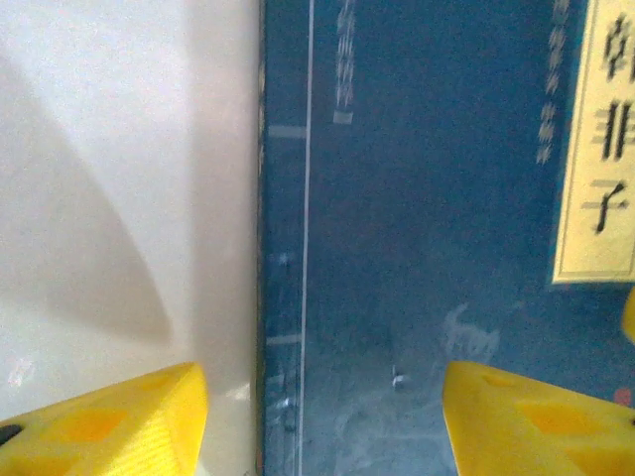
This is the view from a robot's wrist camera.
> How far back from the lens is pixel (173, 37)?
85 millimeters
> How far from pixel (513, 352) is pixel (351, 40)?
97 millimeters
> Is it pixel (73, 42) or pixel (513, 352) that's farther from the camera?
pixel (513, 352)
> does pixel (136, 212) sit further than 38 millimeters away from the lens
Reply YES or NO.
YES
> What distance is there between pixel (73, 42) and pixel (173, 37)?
19 millimeters
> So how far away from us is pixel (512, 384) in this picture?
77 millimeters
